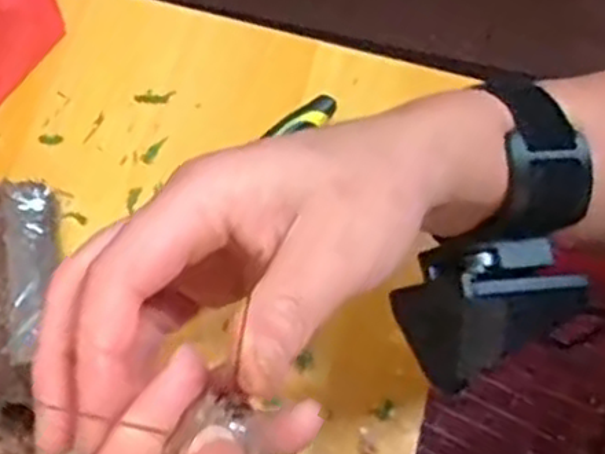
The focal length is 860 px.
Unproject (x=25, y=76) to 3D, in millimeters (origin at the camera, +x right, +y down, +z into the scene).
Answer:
(-150, -81, 451)

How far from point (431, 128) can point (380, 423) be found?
17.4 centimetres

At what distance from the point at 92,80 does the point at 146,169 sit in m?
0.065

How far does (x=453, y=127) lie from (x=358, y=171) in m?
0.048

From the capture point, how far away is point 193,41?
1.531 ft

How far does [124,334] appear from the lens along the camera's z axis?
217 millimetres

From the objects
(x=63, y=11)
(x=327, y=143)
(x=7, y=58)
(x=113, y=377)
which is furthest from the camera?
(x=63, y=11)

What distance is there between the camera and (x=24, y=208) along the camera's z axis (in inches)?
15.91

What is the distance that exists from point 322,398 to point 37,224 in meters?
0.155

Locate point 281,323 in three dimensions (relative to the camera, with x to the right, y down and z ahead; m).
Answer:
(-0.006, 0.023, 0.214)

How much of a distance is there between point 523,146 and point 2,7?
27.9 cm

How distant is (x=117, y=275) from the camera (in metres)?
0.221

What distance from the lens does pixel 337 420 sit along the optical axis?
401 millimetres

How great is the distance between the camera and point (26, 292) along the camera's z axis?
0.393 metres

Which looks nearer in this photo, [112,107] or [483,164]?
[483,164]

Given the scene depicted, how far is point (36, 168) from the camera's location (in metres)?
0.438

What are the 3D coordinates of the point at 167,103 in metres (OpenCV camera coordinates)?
(-0.073, -0.066, 0.456)

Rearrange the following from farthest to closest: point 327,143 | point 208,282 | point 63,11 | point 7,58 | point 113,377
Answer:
1. point 63,11
2. point 7,58
3. point 208,282
4. point 327,143
5. point 113,377

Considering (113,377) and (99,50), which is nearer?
(113,377)

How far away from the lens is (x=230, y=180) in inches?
9.19

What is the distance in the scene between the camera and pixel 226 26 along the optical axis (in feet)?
1.541

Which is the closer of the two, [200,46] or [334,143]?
[334,143]

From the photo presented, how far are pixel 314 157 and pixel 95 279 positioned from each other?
0.069m
